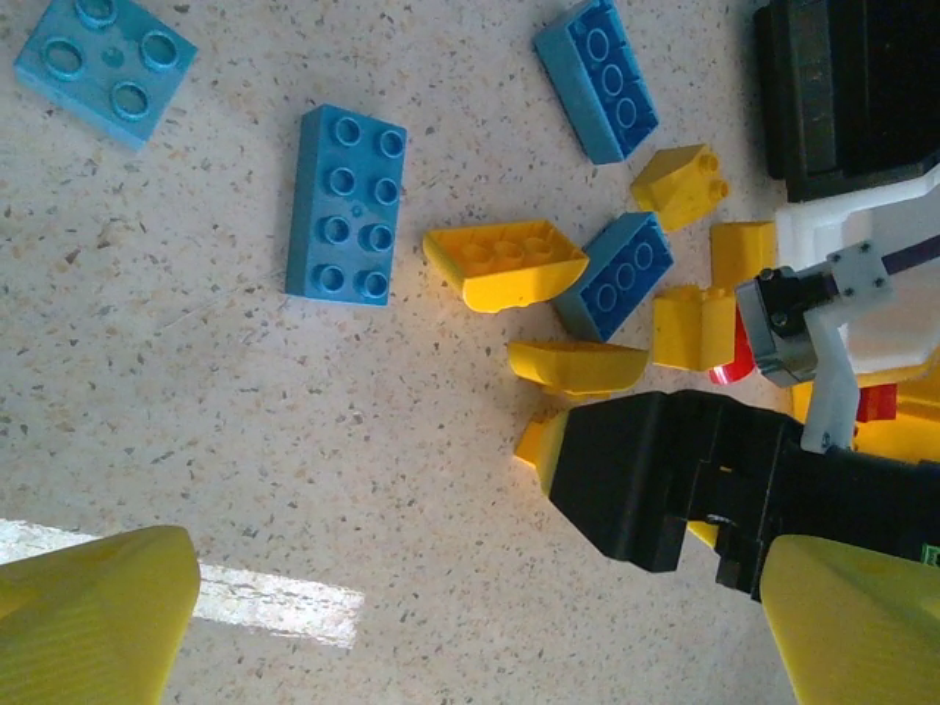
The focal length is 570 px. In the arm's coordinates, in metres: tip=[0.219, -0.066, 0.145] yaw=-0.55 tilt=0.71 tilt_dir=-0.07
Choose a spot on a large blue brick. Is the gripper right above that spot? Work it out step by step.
Large blue brick: pixel (585, 52)
Where the gripper would land: (245, 398)
Error right in the image ≈ 0.140 m
Error up in the image ≈ 0.135 m
Image right, in the arm's axes = (cos(yaw), sin(yaw)) = (cos(-0.55), sin(-0.55)) = (0.853, -0.523)
Image up, in the arm's axes = (-sin(yaw), cos(yaw)) = (0.523, 0.853)
Move = error right × image right + error up × image up = 0.140 × (0.853, -0.523) + 0.135 × (0.523, 0.853) = (0.190, 0.042) m
Target = tip + move = (0.219, -0.066) + (0.190, 0.042) = (0.409, -0.024) m
Length of the move = √(0.190² + 0.042²) = 0.195 m
Lined up (within 0.02 m)? 0.195 ≥ 0.02, so no
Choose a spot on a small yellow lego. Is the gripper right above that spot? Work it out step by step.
Small yellow lego: pixel (510, 265)
Where the gripper would land: (245, 398)
Error right in the image ≈ 0.097 m
Error up in the image ≈ 0.047 m
Image right, in the arm's axes = (cos(yaw), sin(yaw)) = (cos(-0.55), sin(-0.55)) = (0.853, -0.523)
Image up, in the arm's axes = (-sin(yaw), cos(yaw)) = (0.523, 0.853)
Move = error right × image right + error up × image up = 0.097 × (0.853, -0.523) + 0.047 × (0.523, 0.853) = (0.107, -0.011) m
Target = tip + move = (0.219, -0.066) + (0.107, -0.011) = (0.326, -0.077) m
Length of the move = √(0.107² + (-0.011)²) = 0.108 m
Lined up (within 0.02 m)? 0.108 ≥ 0.02, so no
